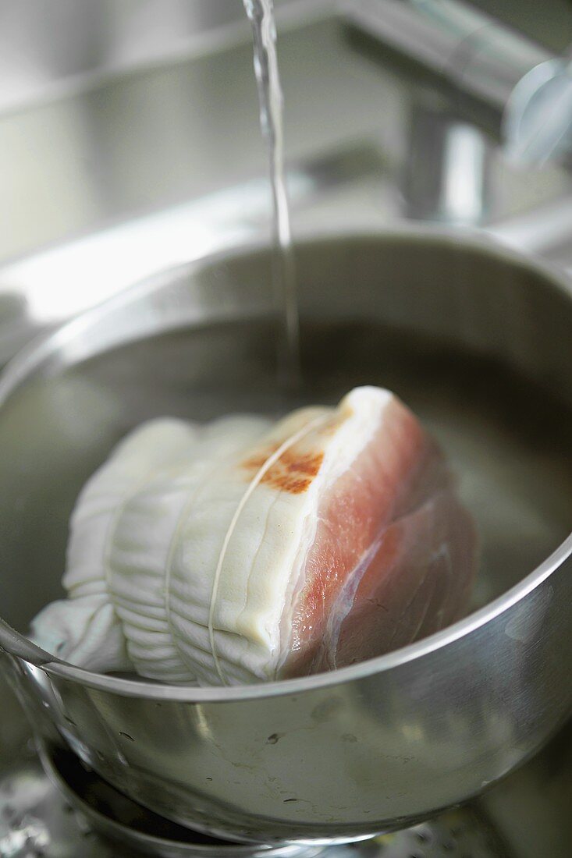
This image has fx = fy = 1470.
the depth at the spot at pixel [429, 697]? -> 0.448 meters
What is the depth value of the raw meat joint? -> 0.516 meters
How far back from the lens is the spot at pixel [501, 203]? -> 0.720 meters
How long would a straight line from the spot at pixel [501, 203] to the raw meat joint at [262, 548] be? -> 0.279 meters
